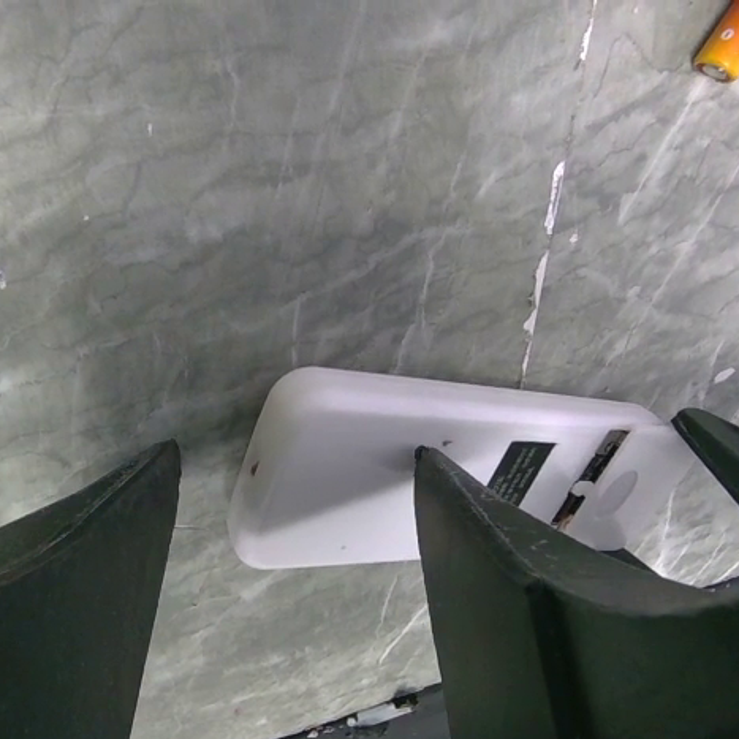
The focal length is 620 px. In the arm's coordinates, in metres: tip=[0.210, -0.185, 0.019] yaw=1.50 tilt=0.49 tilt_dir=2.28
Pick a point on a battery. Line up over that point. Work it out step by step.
Battery: at (728, 67)
Spot straight below the gripper: (296, 457)
Gap right in the picture ≈ 0.099 m
Gap up in the picture ≈ 0.083 m
Picture right, in the arm's axes = (cos(yaw), sin(yaw)) = (cos(1.50), sin(1.50)) = (0.071, 0.997)
Picture up, in the arm's axes = (-sin(yaw), cos(yaw)) = (-0.997, 0.071)
Move = gap right × picture right + gap up × picture up = 0.099 × (0.071, 0.997) + 0.083 × (-0.997, 0.071) = (-0.076, 0.105) m
Goal = tip + move = (0.210, -0.185) + (-0.076, 0.105) = (0.134, -0.080) m
Length of the move = √((-0.076)² + 0.105²) = 0.130 m
Lined up to begin with (within 0.02 m)? 0.130 ≥ 0.02, so no
